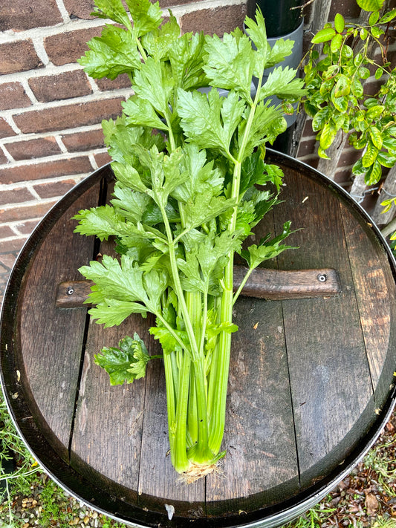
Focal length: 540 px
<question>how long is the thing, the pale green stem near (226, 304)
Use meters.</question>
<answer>About 0.510 m, I think.</answer>
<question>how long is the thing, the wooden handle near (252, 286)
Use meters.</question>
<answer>About 0.413 m, I think.</answer>
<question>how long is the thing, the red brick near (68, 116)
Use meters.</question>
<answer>About 0.201 m, I think.</answer>
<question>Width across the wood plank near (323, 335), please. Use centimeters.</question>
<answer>Just about 10.7 cm.</answer>
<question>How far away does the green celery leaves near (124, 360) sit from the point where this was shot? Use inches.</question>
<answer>It's about 28.3 in away.</answer>
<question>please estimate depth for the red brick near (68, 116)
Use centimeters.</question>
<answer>Maybe 102.9 cm.</answer>
